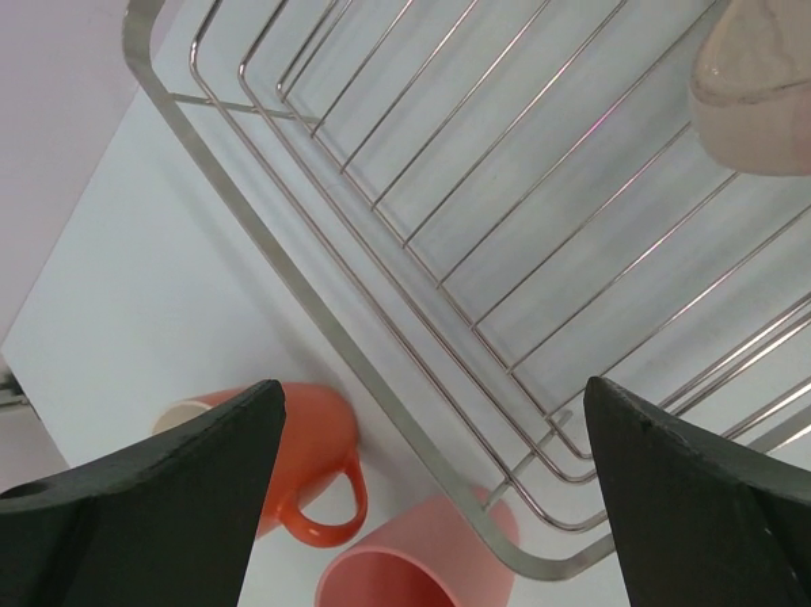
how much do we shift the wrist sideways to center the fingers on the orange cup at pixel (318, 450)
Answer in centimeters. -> left: 6.5
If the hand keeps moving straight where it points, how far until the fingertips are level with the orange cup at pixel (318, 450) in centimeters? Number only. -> 5.4
